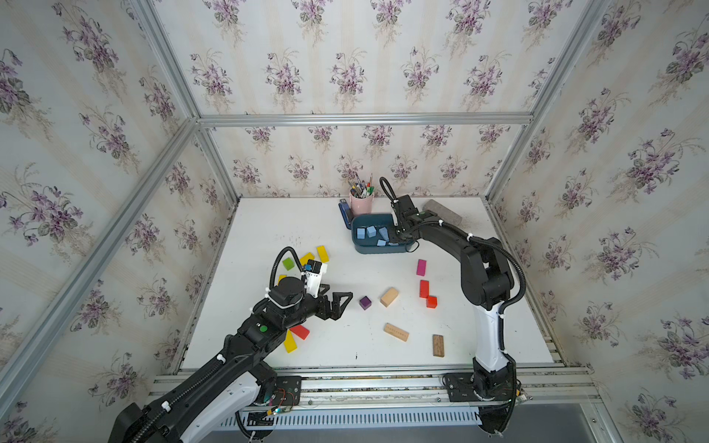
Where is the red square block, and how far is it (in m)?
(431, 301), 0.902 m
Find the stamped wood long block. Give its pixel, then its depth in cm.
(390, 329), 84.4 cm
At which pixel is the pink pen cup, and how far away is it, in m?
(358, 206), 1.132 m
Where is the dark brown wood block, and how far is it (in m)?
(438, 340), 0.826 m
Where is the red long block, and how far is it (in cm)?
(424, 284), 95.3 cm
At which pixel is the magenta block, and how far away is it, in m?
(421, 265), 0.994 m
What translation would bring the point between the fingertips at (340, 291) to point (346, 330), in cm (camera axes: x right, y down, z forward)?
1.3, 14.7, 8.9
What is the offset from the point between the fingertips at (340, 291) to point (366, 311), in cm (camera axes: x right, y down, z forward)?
7.7, 9.8, 12.2
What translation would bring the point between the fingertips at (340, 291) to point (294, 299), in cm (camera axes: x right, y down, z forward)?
-9.0, -2.8, -18.2
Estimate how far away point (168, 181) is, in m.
0.84
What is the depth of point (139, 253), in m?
0.72
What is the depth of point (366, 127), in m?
1.03
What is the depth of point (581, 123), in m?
0.81
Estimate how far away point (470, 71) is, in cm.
88.3
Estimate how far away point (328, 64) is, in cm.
85.8
